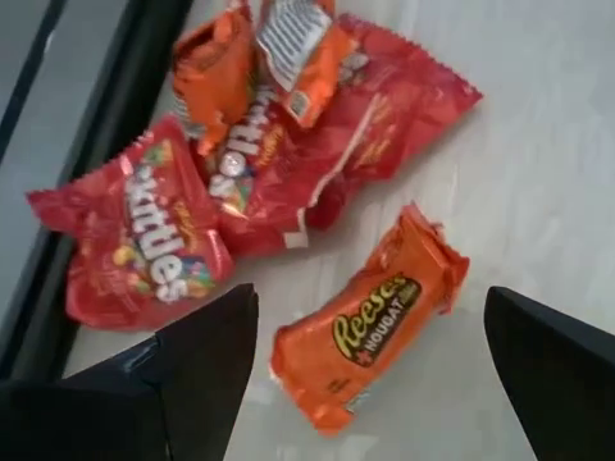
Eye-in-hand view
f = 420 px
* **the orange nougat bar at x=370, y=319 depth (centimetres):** 12.4
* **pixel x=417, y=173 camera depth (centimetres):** 15.7
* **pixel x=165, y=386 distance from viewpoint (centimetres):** 6.1
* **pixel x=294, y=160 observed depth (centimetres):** 14.6
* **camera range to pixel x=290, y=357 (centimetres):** 13.5
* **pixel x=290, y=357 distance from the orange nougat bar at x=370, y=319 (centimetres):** 3.1
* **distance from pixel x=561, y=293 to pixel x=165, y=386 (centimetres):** 12.8
